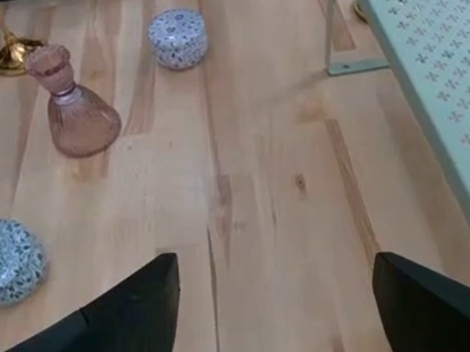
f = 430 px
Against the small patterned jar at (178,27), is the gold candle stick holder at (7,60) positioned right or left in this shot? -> left
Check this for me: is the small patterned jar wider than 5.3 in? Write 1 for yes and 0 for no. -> 0
